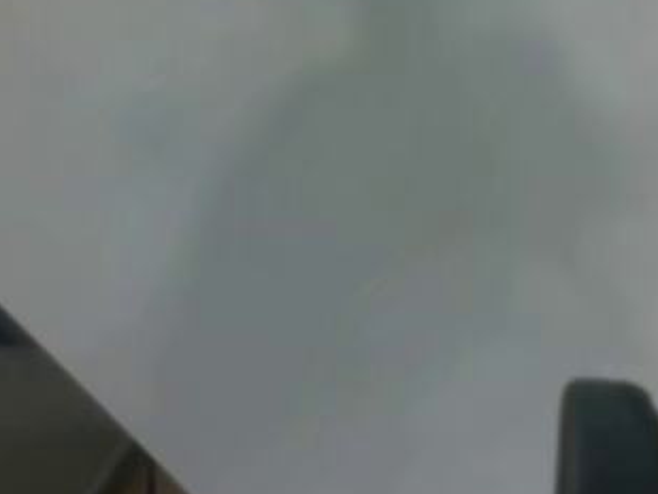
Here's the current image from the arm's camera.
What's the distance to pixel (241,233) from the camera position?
Looks like 0.400 meters.

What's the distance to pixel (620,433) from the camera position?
Looks like 0.112 meters.

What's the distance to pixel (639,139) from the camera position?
Looks like 0.356 meters.

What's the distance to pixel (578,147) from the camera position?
Looks like 0.362 meters.

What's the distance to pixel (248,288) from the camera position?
Looks like 0.396 meters.

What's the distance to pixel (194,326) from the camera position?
Looks like 0.402 meters.

